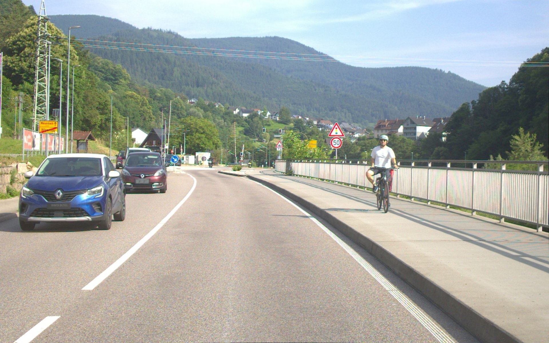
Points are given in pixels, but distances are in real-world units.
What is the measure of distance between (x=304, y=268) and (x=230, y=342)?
5.49m

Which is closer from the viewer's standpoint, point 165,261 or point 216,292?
point 216,292

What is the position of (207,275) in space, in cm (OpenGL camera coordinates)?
(-83, -135, -1247)

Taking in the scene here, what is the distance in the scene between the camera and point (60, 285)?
1133 cm

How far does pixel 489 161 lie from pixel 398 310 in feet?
38.1

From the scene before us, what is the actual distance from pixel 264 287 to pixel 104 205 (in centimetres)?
938

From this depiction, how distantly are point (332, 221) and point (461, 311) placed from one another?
13752 mm

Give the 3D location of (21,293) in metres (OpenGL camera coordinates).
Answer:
(-2.74, -1.36, -10.68)

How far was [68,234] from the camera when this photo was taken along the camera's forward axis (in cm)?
1859

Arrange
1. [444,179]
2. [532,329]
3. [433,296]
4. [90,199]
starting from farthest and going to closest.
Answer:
[444,179] > [90,199] > [433,296] > [532,329]

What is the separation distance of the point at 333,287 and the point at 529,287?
233cm

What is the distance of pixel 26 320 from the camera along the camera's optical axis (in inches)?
355

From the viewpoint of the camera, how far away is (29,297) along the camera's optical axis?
1053 centimetres

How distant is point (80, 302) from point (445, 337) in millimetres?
3934

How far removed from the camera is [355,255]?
14808 millimetres

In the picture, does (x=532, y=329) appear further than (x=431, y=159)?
No

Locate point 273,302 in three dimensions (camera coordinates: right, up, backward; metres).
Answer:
(0.00, -1.39, -10.17)

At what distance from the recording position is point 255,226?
20592 millimetres

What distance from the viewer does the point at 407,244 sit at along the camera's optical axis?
48.5 ft

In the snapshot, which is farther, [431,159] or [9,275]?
[431,159]

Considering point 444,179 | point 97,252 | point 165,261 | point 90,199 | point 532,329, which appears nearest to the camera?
point 532,329

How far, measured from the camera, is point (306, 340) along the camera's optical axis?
814cm

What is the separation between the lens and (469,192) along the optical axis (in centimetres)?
2256
